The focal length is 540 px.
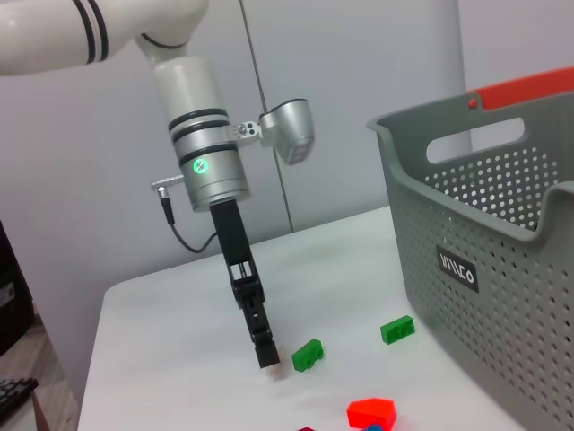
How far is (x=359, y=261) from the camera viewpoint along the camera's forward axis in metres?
0.703

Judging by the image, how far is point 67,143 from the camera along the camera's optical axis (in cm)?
77.3

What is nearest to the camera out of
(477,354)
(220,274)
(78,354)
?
(477,354)

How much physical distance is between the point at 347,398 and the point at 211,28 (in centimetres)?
53.7

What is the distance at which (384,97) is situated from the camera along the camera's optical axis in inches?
33.17

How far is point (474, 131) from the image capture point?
882mm

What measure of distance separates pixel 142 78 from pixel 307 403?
513 mm

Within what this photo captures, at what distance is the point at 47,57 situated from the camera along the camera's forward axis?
1.344ft

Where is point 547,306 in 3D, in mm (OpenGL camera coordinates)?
(146, -51, -314)

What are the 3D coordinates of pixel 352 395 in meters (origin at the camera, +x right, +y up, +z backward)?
(0.051, -0.151, -0.465)

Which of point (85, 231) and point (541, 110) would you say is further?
point (85, 231)

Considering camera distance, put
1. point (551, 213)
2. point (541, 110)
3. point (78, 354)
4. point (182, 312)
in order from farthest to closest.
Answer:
point (78, 354) → point (182, 312) → point (541, 110) → point (551, 213)

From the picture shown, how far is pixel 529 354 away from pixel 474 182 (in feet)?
0.899

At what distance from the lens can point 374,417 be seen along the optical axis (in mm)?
416

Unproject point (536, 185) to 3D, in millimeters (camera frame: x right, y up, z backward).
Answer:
(267, 35, -599)

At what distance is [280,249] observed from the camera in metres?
0.799

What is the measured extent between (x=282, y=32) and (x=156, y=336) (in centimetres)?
45.2

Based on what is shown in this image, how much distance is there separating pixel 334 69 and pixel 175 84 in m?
0.390

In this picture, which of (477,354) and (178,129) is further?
(178,129)

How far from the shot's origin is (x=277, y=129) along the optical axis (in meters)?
0.519

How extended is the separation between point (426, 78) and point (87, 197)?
1.782 feet

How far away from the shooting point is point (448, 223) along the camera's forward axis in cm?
39.9

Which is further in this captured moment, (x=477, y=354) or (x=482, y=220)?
(x=477, y=354)
